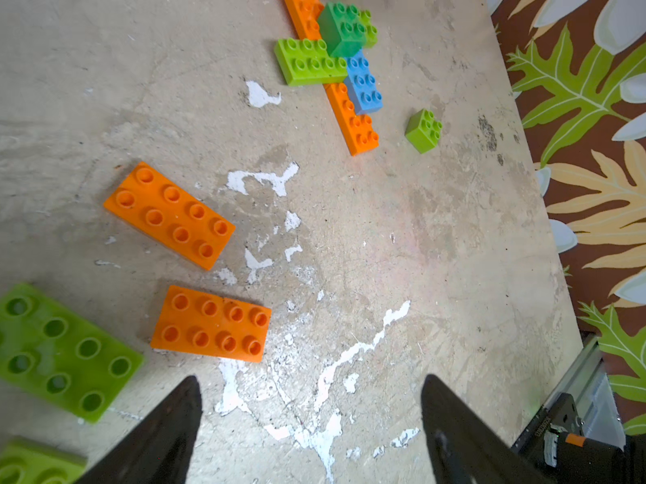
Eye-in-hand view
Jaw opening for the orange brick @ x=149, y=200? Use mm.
31 mm wide.
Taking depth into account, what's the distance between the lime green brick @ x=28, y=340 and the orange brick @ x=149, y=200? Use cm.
They're about 7.8 cm apart.
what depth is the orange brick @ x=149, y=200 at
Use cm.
Around 15.3 cm.
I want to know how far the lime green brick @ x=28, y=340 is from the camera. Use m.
Roughly 0.118 m.
